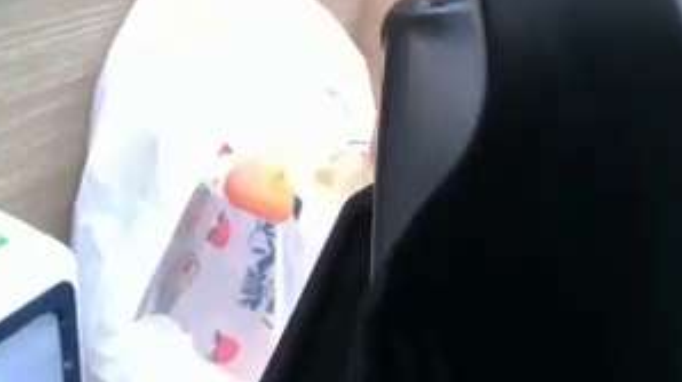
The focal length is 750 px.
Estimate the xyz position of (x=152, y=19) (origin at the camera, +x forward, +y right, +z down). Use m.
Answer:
(0.423, -0.098, -0.091)

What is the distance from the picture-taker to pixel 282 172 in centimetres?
45.0

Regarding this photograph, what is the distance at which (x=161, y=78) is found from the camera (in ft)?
1.349

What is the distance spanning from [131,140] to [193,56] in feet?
0.180

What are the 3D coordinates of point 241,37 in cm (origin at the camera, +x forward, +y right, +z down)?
(41.7, -5.1, -8.1)

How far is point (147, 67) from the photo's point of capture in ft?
1.360

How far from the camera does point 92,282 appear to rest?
1.381 ft

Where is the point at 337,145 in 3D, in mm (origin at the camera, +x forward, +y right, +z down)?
(447, 0, -26)

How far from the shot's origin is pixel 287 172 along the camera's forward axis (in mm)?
449

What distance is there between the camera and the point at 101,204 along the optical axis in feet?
1.357

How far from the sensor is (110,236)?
0.415 meters

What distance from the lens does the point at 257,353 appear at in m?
0.560

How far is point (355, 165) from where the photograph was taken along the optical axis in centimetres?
45.0
